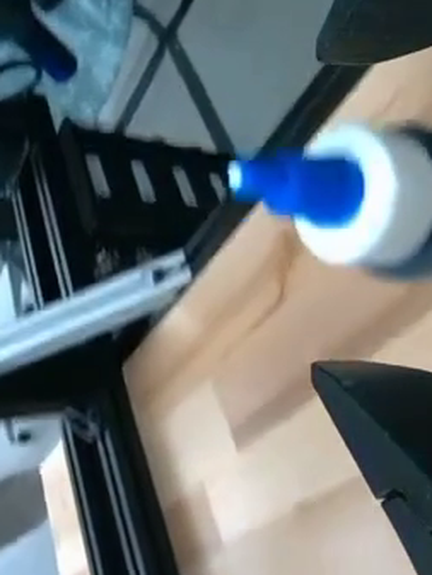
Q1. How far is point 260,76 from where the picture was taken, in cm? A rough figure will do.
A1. about 161 centimetres

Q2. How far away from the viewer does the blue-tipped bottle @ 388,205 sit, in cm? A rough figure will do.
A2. about 10 centimetres

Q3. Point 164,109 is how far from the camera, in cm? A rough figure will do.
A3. about 205 centimetres

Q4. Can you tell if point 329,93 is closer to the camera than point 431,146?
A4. no

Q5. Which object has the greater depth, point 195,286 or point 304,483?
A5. point 195,286

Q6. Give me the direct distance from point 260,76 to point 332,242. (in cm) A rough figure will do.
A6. about 163 centimetres

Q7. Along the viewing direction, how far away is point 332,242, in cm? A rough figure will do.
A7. about 11 centimetres

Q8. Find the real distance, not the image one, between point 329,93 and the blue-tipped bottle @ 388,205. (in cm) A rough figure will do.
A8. about 15 centimetres

